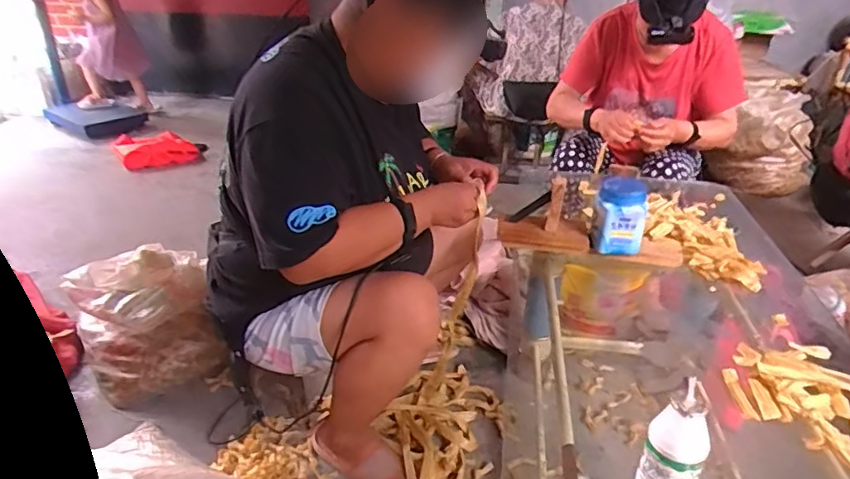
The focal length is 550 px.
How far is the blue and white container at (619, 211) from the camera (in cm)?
98.2
